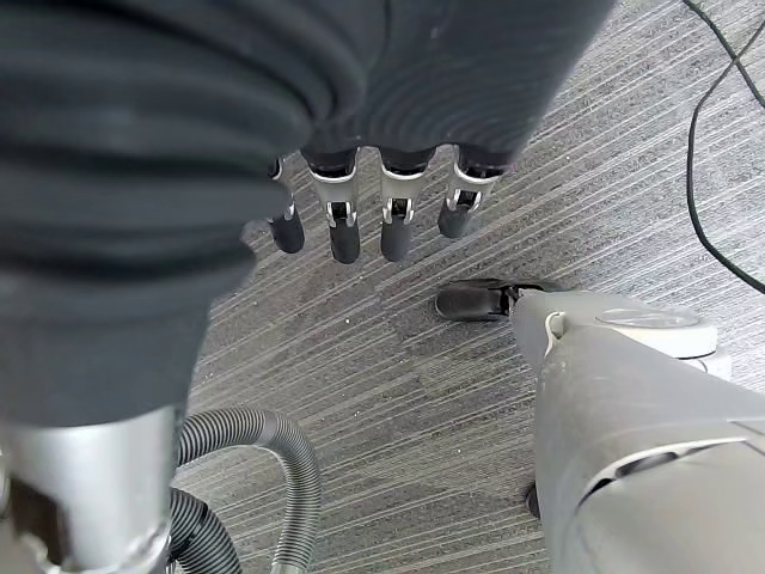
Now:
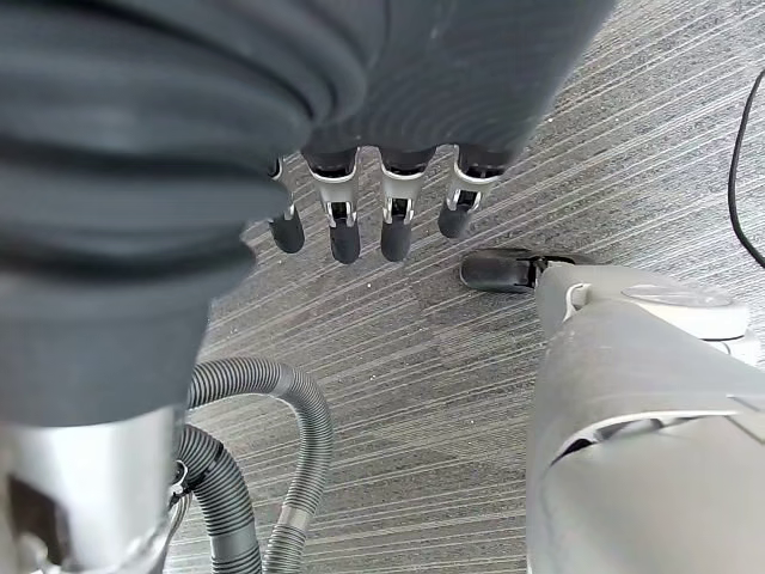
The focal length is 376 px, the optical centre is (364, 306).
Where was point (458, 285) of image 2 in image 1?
[434, 316]
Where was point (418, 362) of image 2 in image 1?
[401, 395]
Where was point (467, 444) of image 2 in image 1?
[456, 474]
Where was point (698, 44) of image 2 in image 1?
[634, 88]
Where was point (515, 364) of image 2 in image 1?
[496, 390]
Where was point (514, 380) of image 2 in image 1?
[496, 406]
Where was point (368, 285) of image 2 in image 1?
[347, 320]
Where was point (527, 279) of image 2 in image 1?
[500, 307]
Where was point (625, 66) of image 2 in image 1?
[571, 109]
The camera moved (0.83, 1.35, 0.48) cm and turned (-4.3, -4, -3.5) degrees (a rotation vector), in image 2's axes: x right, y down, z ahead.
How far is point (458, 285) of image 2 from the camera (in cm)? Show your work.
In image 1: (434, 316)
Lens distortion: small
Without the rotation = (434, 316) rotated by (4.3, 4, 3.5) degrees = (462, 293)
Shift in y = 293 - 285 = 8 px, too small to triangulate
Depth by eye ≈ 61.6 cm
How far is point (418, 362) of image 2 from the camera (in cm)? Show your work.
In image 1: (401, 395)
Lens distortion: small
Without the rotation = (401, 395) rotated by (4.3, 4, 3.5) degrees = (422, 369)
Shift in y = 369 - 362 = 7 px, too small to triangulate
Depth by eye ≈ 66.3 cm
